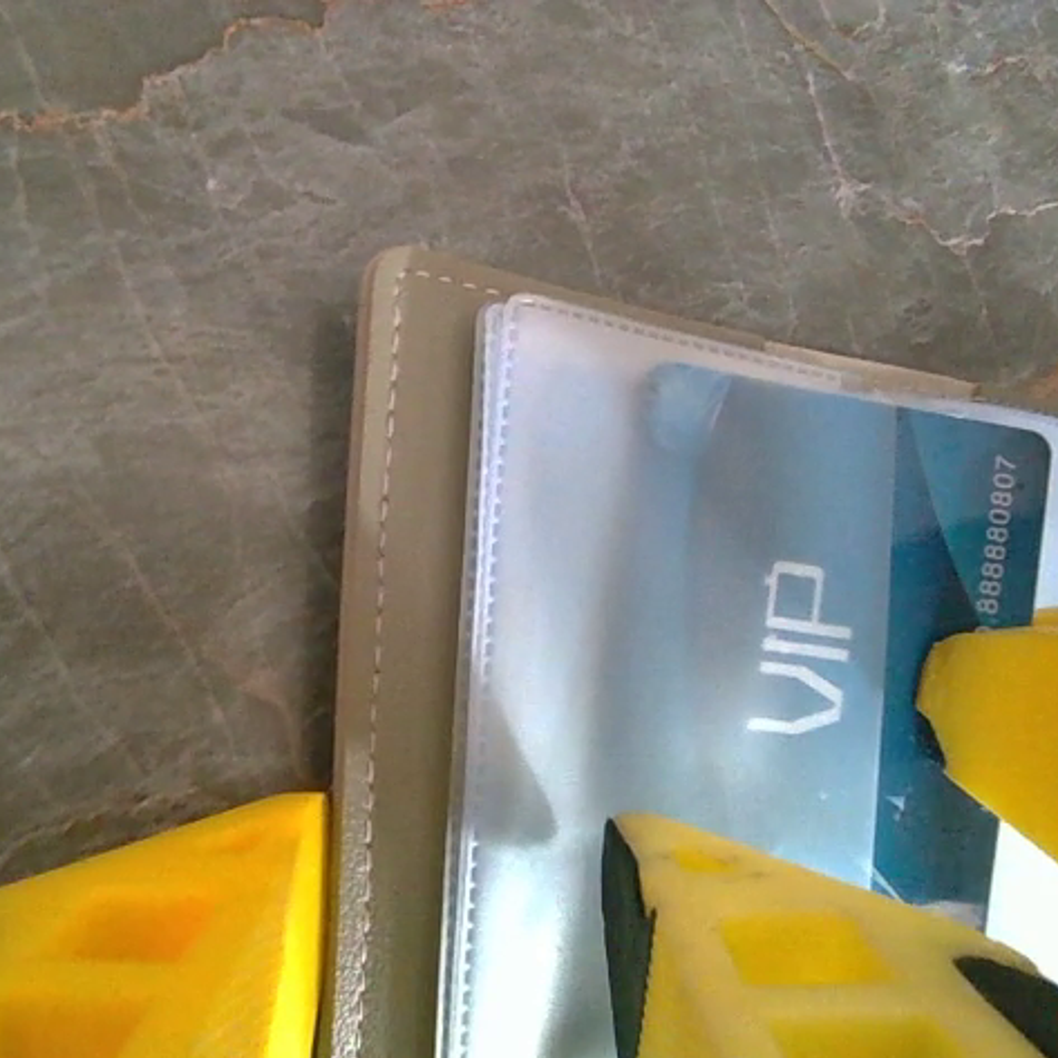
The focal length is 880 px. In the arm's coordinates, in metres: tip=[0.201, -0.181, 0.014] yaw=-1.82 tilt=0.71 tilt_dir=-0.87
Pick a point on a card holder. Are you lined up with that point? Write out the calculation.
Card holder: pixel (388, 560)
Where the gripper would land, going straight down: (465, 864)
Error right in the picture: about -0.008 m
Error up in the picture: about 0.032 m
Picture right, in the arm's axes = (cos(yaw), sin(yaw)) = (cos(-1.82), sin(-1.82)) = (-0.247, -0.969)
Picture up, in the arm's axes = (-sin(yaw), cos(yaw)) = (0.969, -0.247)
Move = error right * picture right + error up * picture up = -0.008 * (-0.247, -0.969) + 0.032 * (0.969, -0.247) = (0.033, 0.000) m
Goal = tip + move = (0.201, -0.181) + (0.033, 0.000) = (0.234, -0.181) m
Distance to move = sqrt(0.033^2 + 0.000^2) = 0.033 m
Lined up (within 0.02 m)? 0.033 >= 0.02, so no
